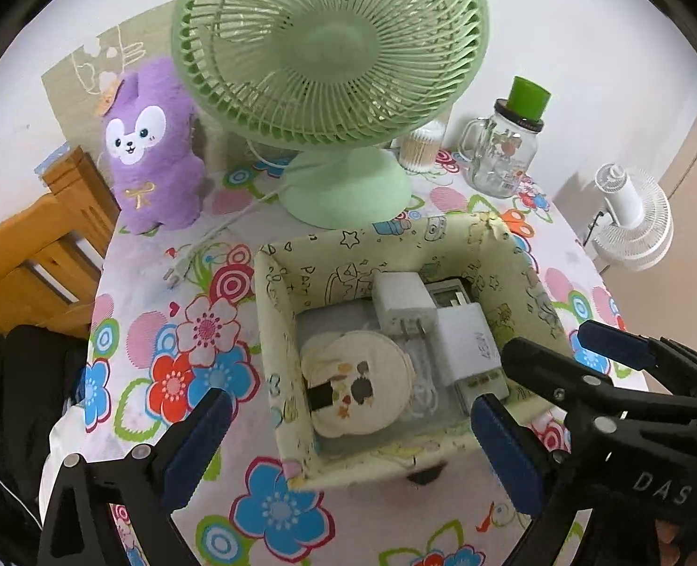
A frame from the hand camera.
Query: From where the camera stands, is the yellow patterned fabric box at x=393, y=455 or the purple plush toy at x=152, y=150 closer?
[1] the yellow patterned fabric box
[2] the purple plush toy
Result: 1
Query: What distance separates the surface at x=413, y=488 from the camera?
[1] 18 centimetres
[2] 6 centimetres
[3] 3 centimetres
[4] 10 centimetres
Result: 1
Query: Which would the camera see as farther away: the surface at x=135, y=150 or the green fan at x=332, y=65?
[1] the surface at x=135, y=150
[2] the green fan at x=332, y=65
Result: 1
